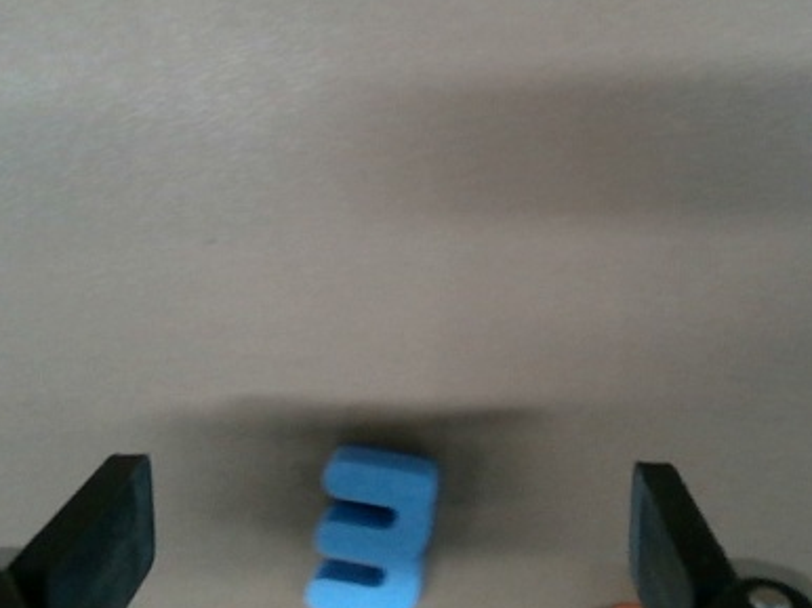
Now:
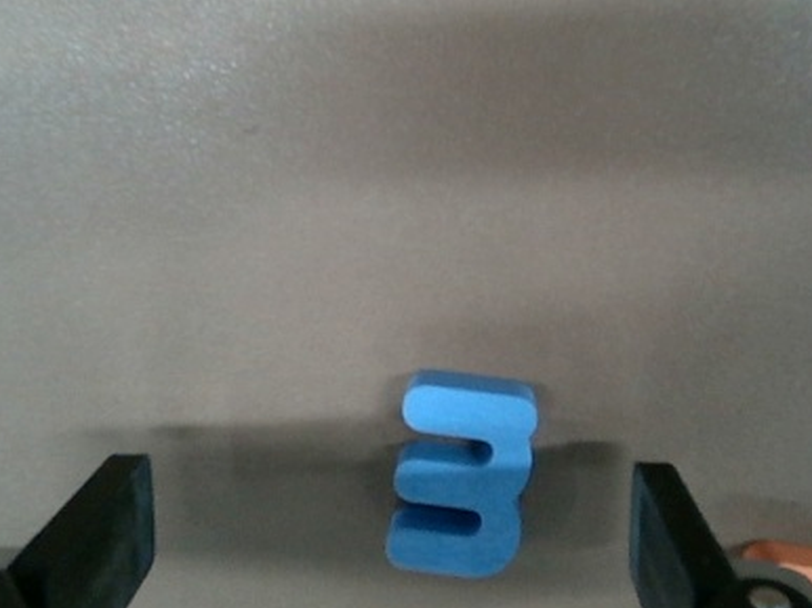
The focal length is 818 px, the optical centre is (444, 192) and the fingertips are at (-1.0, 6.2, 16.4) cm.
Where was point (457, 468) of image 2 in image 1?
[367, 530]
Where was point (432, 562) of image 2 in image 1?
out of view
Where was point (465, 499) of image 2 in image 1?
[374, 557]
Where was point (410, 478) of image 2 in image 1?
[329, 536]
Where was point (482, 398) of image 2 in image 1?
[391, 474]
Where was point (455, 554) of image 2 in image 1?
[364, 603]
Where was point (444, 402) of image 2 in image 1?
[359, 476]
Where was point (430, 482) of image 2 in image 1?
[345, 541]
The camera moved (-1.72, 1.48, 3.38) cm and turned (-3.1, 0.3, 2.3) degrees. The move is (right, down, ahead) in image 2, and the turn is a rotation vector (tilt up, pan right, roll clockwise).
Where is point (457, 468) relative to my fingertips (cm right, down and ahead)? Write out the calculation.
Same point in image 1: (367, 530)
Lens distortion: small
With the camera's turn undone = (367, 530) rotated by (3.1, -0.3, -2.3) degrees = (377, 482)
Shift in x = 377 - 457 = -80 px
Pixels from centre = 377 - 444 = -67 px
Depth = (focal length · move right - pixels from centre · move ahead) / shift = (818 · (-1.72) - (-67) · 3.38) / (-80) = (-1406.96 - (-226.46)) / (-80) = -1180.5 / (-80) = 14.8 cm
Right of the camera = (x - centre x) · depth / focal length = (457 - 444) · 14.8 / 818 = 0.2 cm
Down from the camera = (y - centre y) · depth / focal length = (468 - 192) · 14.8 / 818 = 5.0 cm
From the fingertips = (right, down, depth) - fingertips = (0.2, 5.0, 14.8) - (-1.0, 6.2, 16.4) = (1.2, -1.2, -1.6) cm
Between the fingers? maybe
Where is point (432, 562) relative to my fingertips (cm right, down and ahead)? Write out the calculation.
Same point in image 1: out of view, so can't triangulate
Depth by eye ≈ 15.1 cm
Right of the camera = (x - centre x) · depth / focal length = (432 - 444) · 15.1 / 818 = -0.2 cm
Down from the camera = (y - centre y) · depth / focal length = (562 - 192) · 15.1 / 818 = 6.8 cm
From the fingertips = (right, down, depth) - fingertips = (-0.2, 6.8, 15.1) - (-1.0, 6.2, 16.4) = (0.8, 0.6, -1.3) cm
Between the fingers? yes
